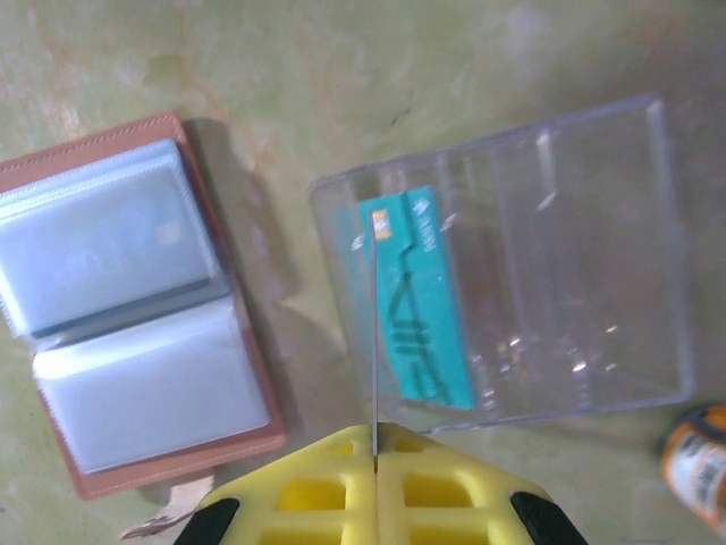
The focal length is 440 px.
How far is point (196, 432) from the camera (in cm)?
20.3
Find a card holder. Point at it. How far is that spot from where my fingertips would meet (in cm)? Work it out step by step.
Where the fingertips would meet: pixel (374, 446), depth ≈ 9.3 cm
Card holder: pixel (121, 294), depth ≈ 19.1 cm
Ahead = object depth - fingertip depth = 19.1 - 9.3 = 9.8 cm
Right of the fingertips ≈ -10.8 cm
Down from the fingertips ≈ -2.7 cm
Straight-line distance = √(ahead² + right² + down²) = √(9.8² + (-10.8)² + (-2.7)²) = 14.8 cm
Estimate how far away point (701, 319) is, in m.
0.212
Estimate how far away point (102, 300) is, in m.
0.192
